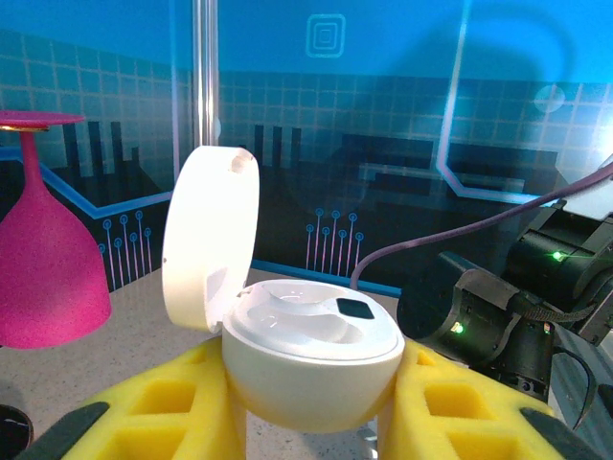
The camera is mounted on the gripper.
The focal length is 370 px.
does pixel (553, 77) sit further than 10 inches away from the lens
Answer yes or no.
yes
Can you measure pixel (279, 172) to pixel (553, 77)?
20.5 inches
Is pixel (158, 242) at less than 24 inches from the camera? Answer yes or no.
no
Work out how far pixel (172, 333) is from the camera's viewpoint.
21.8 inches
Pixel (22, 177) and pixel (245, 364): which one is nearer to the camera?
pixel (245, 364)
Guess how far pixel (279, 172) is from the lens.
31.9 inches
